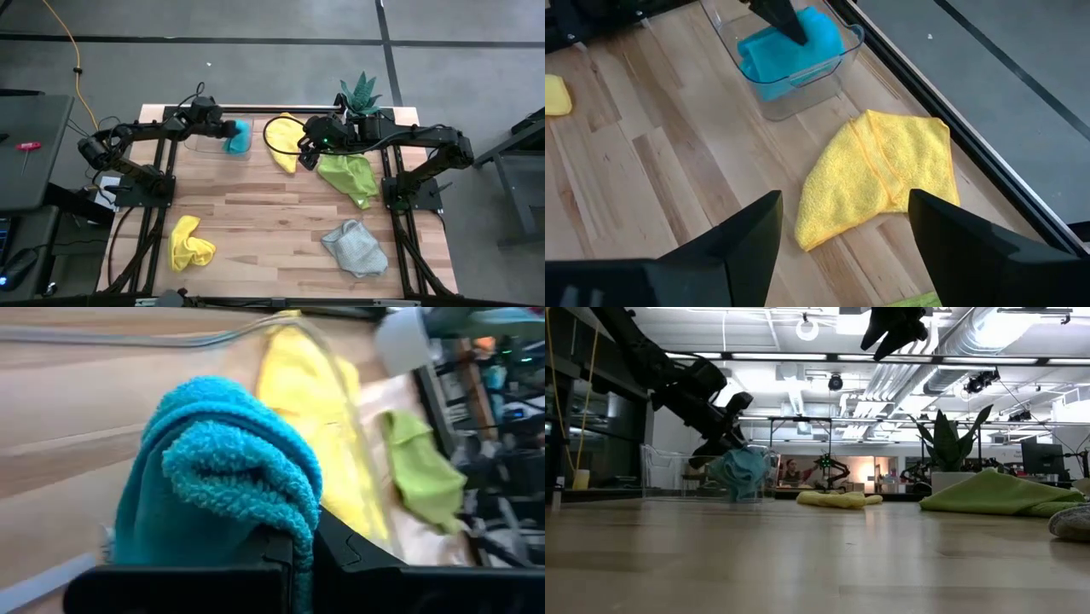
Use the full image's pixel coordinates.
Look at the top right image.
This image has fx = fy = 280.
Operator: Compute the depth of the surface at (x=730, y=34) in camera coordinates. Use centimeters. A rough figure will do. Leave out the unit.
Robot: 49
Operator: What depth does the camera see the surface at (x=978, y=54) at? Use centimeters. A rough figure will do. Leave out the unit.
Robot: 175
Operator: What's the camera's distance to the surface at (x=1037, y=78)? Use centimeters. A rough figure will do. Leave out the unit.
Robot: 170
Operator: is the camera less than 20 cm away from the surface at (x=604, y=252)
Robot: Nope.
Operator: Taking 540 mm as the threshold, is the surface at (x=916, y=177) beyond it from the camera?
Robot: Nope.
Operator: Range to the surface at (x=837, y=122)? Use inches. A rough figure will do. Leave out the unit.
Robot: 17
